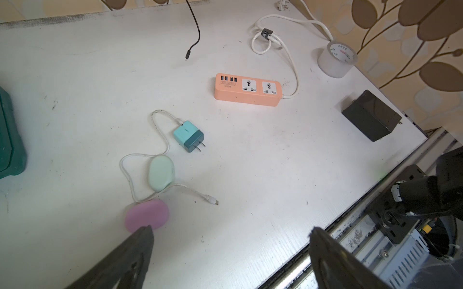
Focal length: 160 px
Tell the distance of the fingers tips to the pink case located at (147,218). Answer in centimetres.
19.6 cm
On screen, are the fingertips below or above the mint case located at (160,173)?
below
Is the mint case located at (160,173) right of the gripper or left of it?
left
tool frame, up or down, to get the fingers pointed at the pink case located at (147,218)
down
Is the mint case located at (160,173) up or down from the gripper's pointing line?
down
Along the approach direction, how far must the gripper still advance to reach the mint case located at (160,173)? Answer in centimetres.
15.6 cm
